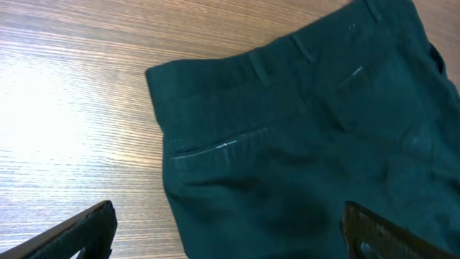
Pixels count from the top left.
How should I move, left or right, to get my gripper in line with the garment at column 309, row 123? Answer in a sentence.
Answer: Compared with the jaws, the garment is off to the right.
If the gripper moves 300 mm in the direction it points, is it still short of the garment, or not?
Answer: No.
